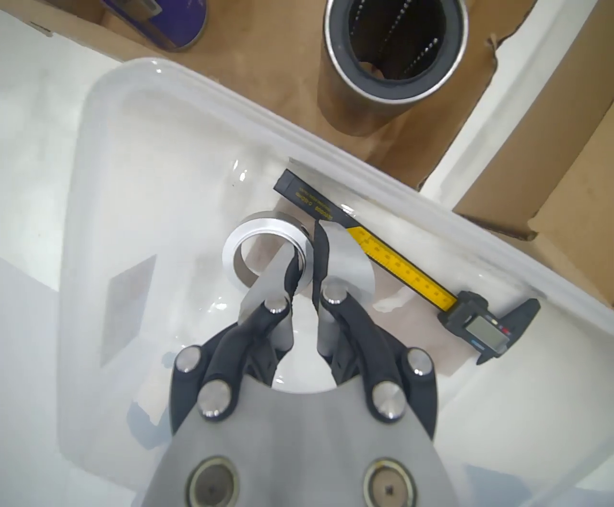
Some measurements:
How far does the white plastic tub near column 335, row 158 lie from the point of view of this shot (meters)? Reply in plain English.
=> I'd estimate 0.062 metres.
The caliper near column 408, row 273 or the surface at column 402, row 30: which one is nearer the camera? Reply in plain English.
=> Should be the surface at column 402, row 30.
Quick one: the surface at column 394, row 183 or the surface at column 341, row 258, which is farther out from the camera? Reply in plain English.
=> The surface at column 341, row 258 is the farther one.
distance camera the surface at column 451, row 25
[meters] Reply in plain English.
=> Roughly 0.072 metres.
Estimate how far from the lens the surface at column 366, row 101 is. [meters] Reply in plain English.
=> Depth: 0.081 metres.
Is the surface at column 392, row 60 farther from the camera than the surface at column 193, row 337, or is it the other way around? Reply in plain English.
=> The surface at column 193, row 337 is the farther one.
